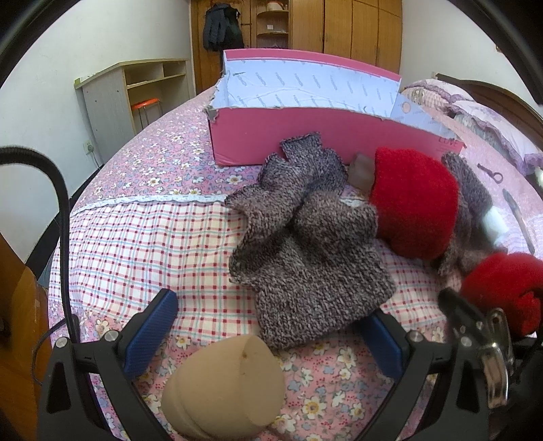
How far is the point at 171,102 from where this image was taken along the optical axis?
5.390 ft

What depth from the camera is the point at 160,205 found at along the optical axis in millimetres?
130

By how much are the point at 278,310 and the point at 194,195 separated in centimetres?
9.2

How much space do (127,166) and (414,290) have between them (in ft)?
0.813

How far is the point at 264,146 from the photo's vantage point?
13.8cm

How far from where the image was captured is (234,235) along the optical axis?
11.6 cm

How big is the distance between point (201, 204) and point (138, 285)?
0.064 metres

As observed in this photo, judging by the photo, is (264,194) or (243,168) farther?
(243,168)

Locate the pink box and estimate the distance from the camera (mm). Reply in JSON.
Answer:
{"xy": [260, 129], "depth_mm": 128}

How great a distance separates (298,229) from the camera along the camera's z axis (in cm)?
11.0

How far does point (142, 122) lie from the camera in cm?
131.6

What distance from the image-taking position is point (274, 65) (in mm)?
205

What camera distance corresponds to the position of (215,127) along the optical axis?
126mm

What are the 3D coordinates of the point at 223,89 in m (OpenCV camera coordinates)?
(-0.039, -0.143, 0.171)

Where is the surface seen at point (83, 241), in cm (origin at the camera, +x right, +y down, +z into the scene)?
(-13.5, 0.7, 11.5)

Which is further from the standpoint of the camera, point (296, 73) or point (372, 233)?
point (296, 73)

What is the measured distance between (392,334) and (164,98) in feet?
7.532

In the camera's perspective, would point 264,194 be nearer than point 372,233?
No

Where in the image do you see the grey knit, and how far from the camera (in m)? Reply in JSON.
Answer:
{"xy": [305, 258], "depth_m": 0.104}
